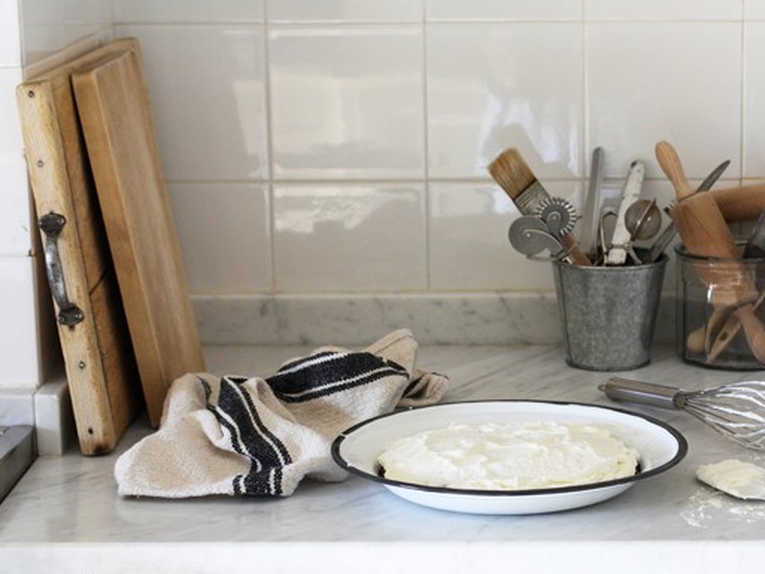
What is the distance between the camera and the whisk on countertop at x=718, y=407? ~194 cm
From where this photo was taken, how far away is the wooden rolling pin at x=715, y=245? ~213 cm
